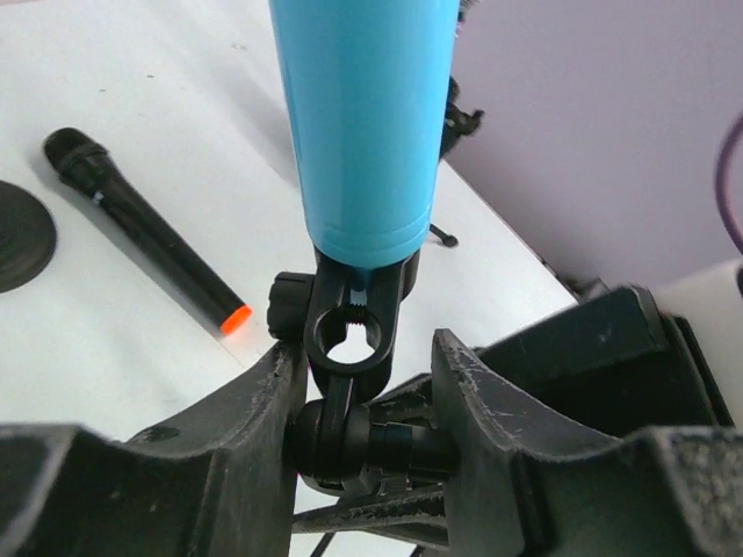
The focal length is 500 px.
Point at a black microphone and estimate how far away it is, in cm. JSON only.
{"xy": [83, 163], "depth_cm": 44.5}
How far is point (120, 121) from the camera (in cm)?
53.2
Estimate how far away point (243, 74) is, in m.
0.64
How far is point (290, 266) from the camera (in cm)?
53.8
